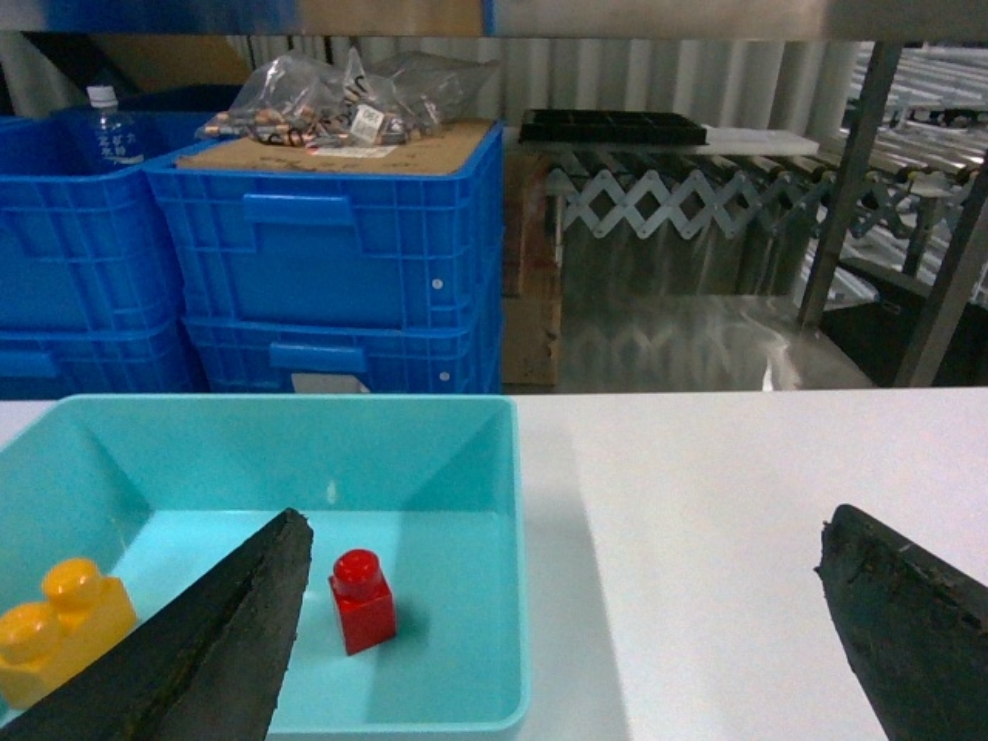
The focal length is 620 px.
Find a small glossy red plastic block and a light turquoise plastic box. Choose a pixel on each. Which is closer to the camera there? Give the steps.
Small glossy red plastic block: at (362, 593), depth: about 35.3 cm
Light turquoise plastic box: at (145, 485), depth: about 46.3 cm
Depths: 35.3 < 46.3
Closer to the camera: small glossy red plastic block
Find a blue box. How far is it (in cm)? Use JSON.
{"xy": [283, 247], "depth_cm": 61.9}
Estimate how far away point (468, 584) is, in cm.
41.6
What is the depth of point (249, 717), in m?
0.080
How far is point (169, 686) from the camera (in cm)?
6.2
